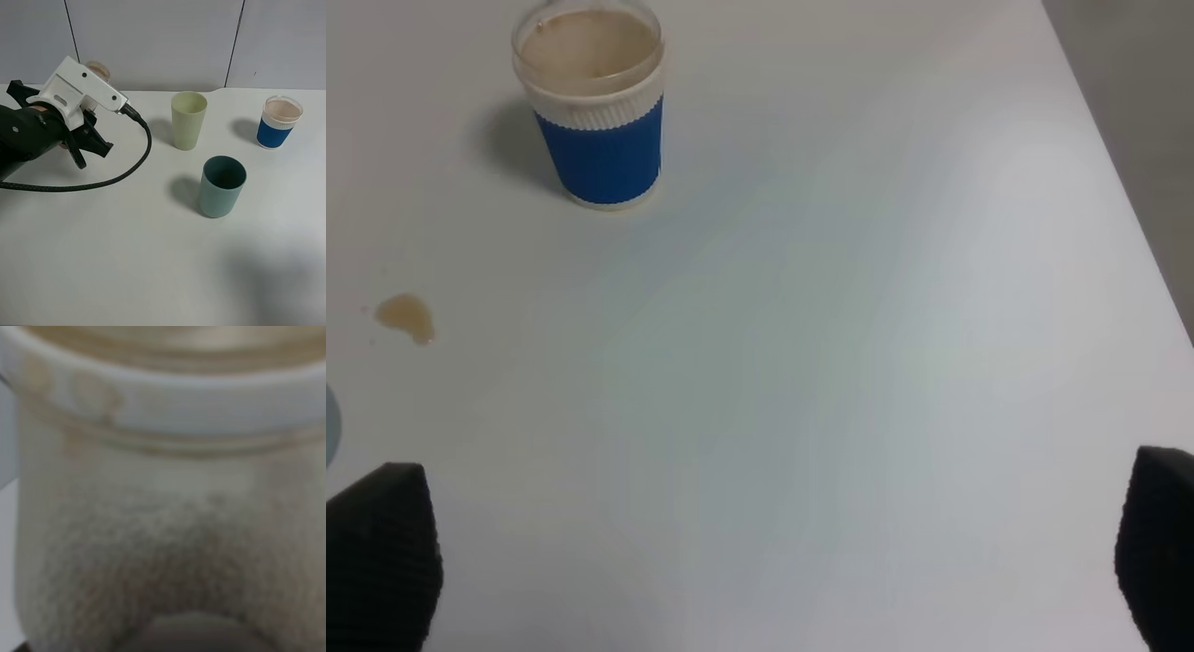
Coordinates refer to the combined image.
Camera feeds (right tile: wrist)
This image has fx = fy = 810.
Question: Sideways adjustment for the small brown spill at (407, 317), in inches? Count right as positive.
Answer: -7.0

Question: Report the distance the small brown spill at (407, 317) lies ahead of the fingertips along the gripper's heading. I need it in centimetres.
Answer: 28.4

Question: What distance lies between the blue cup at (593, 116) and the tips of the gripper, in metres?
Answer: 0.324

